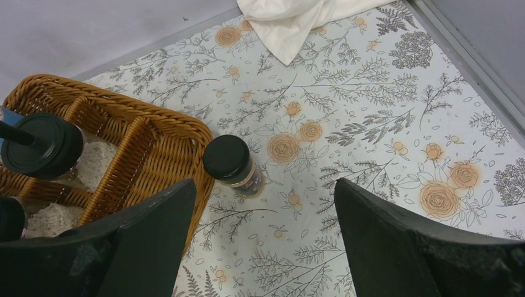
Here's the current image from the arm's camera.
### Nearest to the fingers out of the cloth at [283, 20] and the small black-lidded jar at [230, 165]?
The small black-lidded jar is the nearer one.

